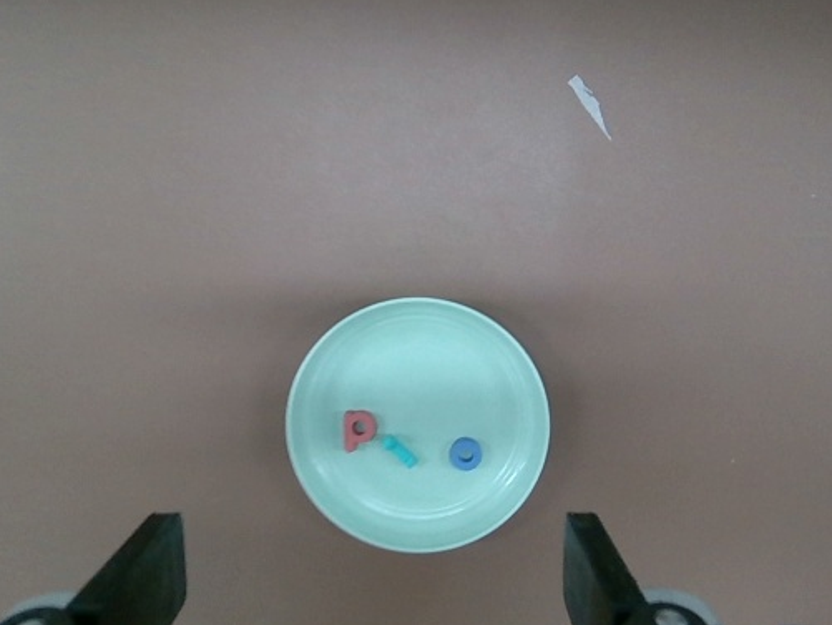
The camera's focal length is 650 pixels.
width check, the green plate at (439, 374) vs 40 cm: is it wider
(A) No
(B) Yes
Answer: A
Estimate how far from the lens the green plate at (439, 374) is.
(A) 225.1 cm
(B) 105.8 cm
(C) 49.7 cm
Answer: C
